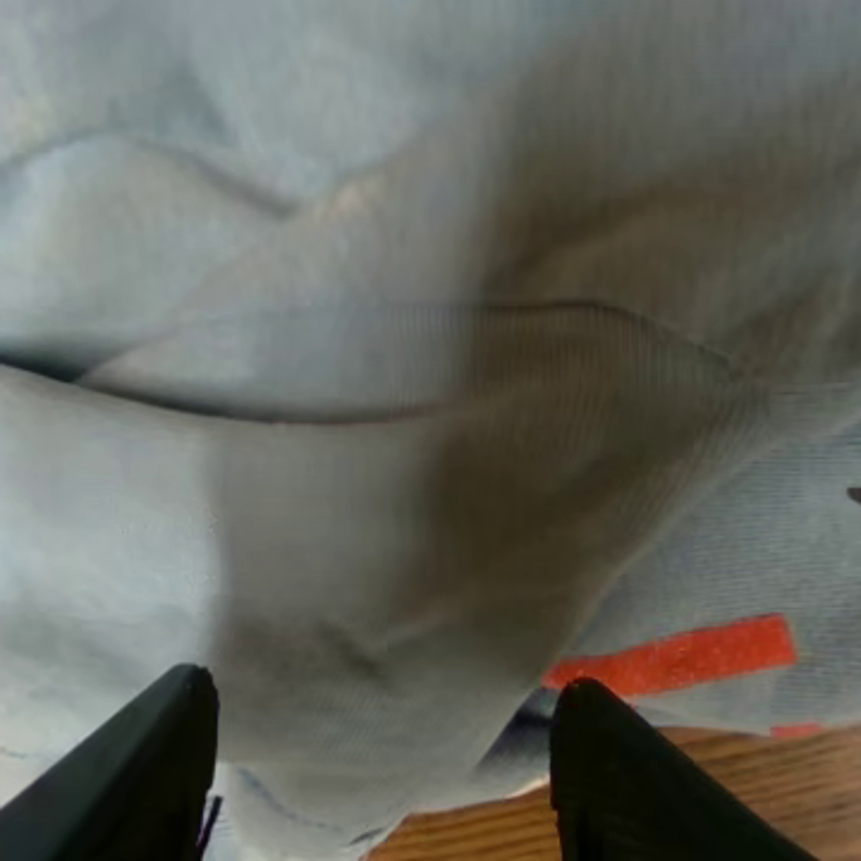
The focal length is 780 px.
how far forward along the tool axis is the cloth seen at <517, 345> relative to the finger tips approximately 1.1 inches
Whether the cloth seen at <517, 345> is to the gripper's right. yes
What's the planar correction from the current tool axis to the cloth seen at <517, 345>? 0.7 inches to the right, 1.5 inches up
